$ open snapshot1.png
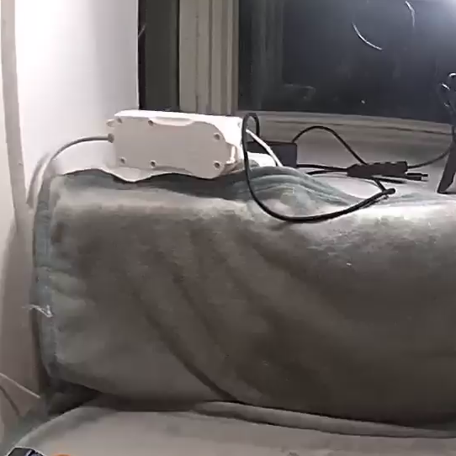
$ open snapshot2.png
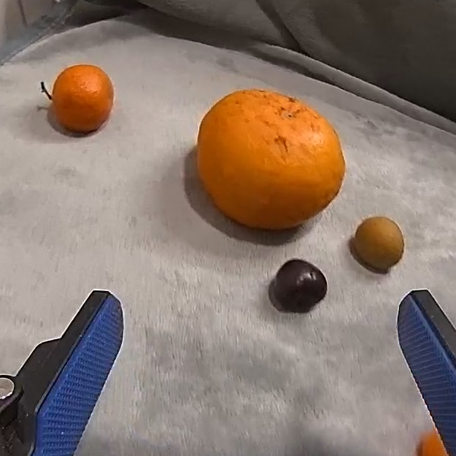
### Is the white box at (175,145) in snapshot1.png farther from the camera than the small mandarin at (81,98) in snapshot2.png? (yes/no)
yes

